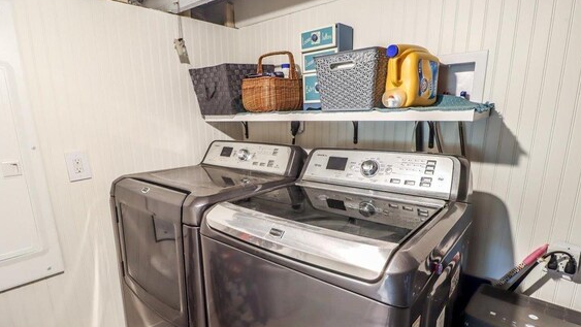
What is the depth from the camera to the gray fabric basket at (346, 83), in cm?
126.9
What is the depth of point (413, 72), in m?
1.214
